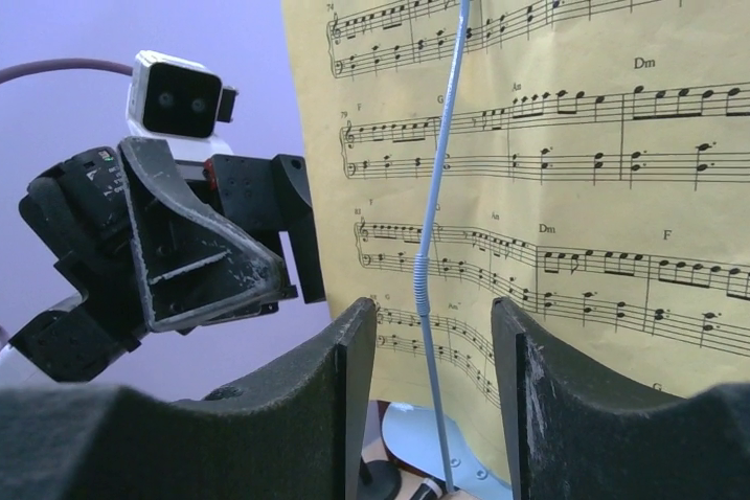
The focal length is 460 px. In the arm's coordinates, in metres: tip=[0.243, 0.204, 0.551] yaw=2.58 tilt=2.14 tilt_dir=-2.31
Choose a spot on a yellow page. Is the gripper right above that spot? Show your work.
Yellow page: at (656, 201)
Where the gripper would land: (487, 488)
Gap right in the picture ≈ 0.069 m
Gap up in the picture ≈ -0.016 m, after correcting for the viewing angle (in raw pixels, the point is above the landing spot)
Picture right, in the arm's axes = (cos(yaw), sin(yaw)) = (cos(2.58), sin(2.58)) = (-0.846, 0.533)
Picture up, in the arm's axes = (-sin(yaw), cos(yaw)) = (-0.533, -0.846)
Move = gap right · picture right + gap up · picture up = 0.069 · (-0.846, 0.533) + (-0.016) · (-0.533, -0.846) = (-0.050, 0.050) m
New position = tip + move = (0.243, 0.204) + (-0.050, 0.050) = (0.193, 0.254) m
Distance to move = √((-0.050)² + 0.050²) = 0.071 m
Lined up (within 0.02 m)? 0.071 ≥ 0.02, so no
